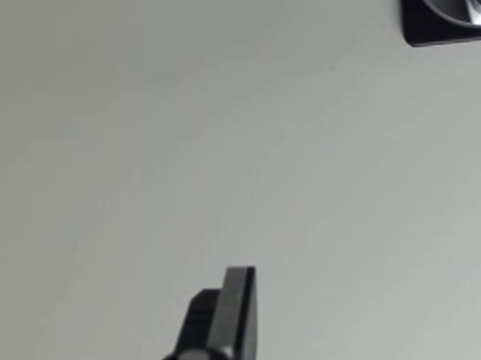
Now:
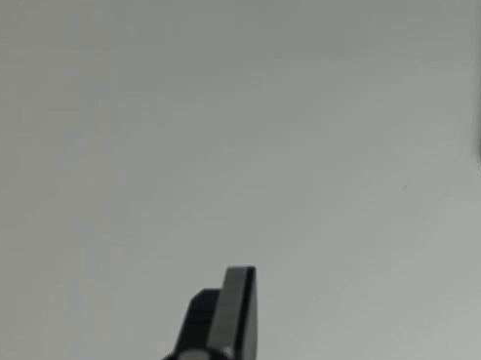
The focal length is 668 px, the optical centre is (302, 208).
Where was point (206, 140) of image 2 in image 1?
[137, 52]
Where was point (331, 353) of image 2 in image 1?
[284, 238]
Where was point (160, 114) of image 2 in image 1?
[90, 33]
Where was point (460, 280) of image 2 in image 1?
[396, 149]
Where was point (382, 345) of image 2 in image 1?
[332, 223]
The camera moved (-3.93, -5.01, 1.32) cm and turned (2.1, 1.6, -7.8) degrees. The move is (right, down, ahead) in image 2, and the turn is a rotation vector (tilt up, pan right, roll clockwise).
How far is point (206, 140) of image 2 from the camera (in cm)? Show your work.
Match in image 1: (137, 52)
Lens distortion: small
Corrected for the turn = (137, 52) rotated by (-2.1, -1.6, 7.8) degrees = (140, 54)
Disparity in y = 54 - 140 = -86 px
Pixels from centre = 54 - 208 = -154 px
Depth = (focal length × move down - pixels from centre × move ahead) / disparity = (668 × (-5.01) - (-154) × 1.32) / (-86) = (-3346.68 - (-203.28)) / (-86) = -3143.4 / (-86) = 36.6 cm
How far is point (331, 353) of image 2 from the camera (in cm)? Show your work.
Match in image 1: (284, 238)
Lens distortion: small
Corrected for the turn = (284, 238) rotated by (-2.1, -1.6, 7.8) degrees = (260, 259)
Disparity in y = 259 - 353 = -94 px
Pixels from centre = 259 - 208 = 51 px
Depth = (focal length × move down - pixels from centre × move ahead) / disparity = (668 × (-5.01) - 51 × 1.32) / (-94) = (-3346.68 - 67.32) / (-94) = -3414 / (-94) = 36.3 cm
